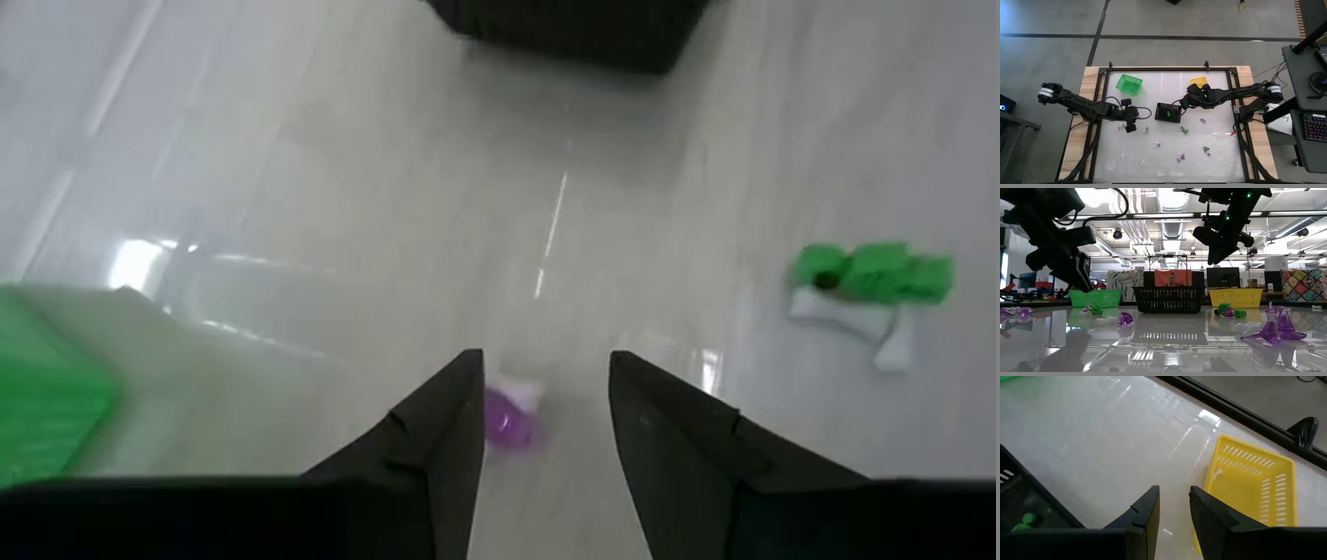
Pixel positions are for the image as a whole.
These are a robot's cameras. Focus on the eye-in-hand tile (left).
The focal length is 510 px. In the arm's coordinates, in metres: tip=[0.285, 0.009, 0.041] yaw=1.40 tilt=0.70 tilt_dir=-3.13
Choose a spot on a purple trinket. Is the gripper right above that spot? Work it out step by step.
Purple trinket: pixel (506, 417)
Spot straight below the gripper: (561, 398)
Gap right in the picture ≈ -0.016 m
Gap up in the picture ≈ -0.005 m
Picture right, in the arm's axes = (cos(yaw), sin(yaw)) = (cos(1.40), sin(1.40)) = (0.170, 0.985)
Picture up, in the arm's axes = (-sin(yaw), cos(yaw)) = (-0.985, 0.170)
Move = gap right × picture right + gap up × picture up = -0.016 × (0.170, 0.985) + (-0.005) × (-0.985, 0.170) = (0.002, -0.017) m
Target = tip + move = (0.285, 0.009) + (0.002, -0.017) = (0.287, -0.008) m
Length of the move = √(0.002² + (-0.017)²) = 0.017 m
Lined up (within 0.02 m)? 0.017 < 0.02, so yes
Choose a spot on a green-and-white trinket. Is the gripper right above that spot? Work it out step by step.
Green-and-white trinket: pixel (872, 280)
Spot straight below the gripper: (561, 398)
Gap right in the picture ≈ 0.086 m
Gap up in the picture ≈ 0.028 m
Picture right, in the arm's axes = (cos(yaw), sin(yaw)) = (cos(1.40), sin(1.40)) = (0.170, 0.985)
Picture up, in the arm's axes = (-sin(yaw), cos(yaw)) = (-0.985, 0.170)
Move = gap right × picture right + gap up × picture up = 0.086 × (0.170, 0.985) + 0.028 × (-0.985, 0.170) = (-0.013, 0.089) m
Target = tip + move = (0.285, 0.009) + (-0.013, 0.089) = (0.272, 0.098) m
Length of the move = √((-0.013)² + 0.089²) = 0.090 m
Lined up (within 0.02 m)? 0.090 ≥ 0.02, so no
